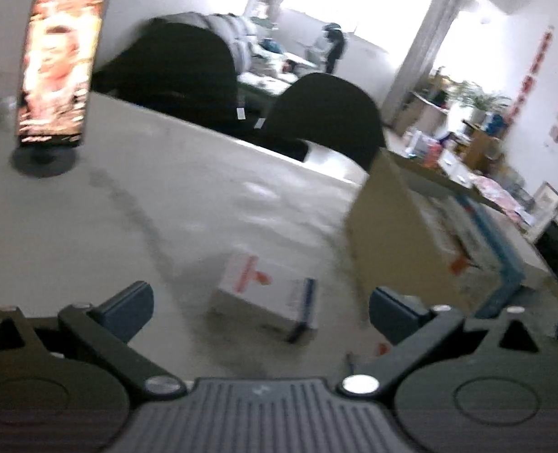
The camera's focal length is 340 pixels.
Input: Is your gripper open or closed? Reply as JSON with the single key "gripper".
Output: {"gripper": "open"}
Input: Is pixel [99, 258] further away from the camera than pixel [187, 110]?
Output: No.
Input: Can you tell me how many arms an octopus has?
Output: An octopus has eight arms.
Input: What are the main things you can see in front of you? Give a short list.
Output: Table, small box, larger open box, chairs, lit screen
Input: Depth of the pale table near [87, 245] from the viewer?
Output: 26.2 centimetres.
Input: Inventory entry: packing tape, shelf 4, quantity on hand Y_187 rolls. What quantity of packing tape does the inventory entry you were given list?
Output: Y_187 rolls
Input: How much distance separates the camera from the phone near [57, 68]?
Output: 24.4 centimetres.
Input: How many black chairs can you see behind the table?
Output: There are two black chairs behind the table.
Input: Identify the one closer to the camera: the small white carton near [266, 297] or the cardboard box near [400, 236].
Output: The small white carton.
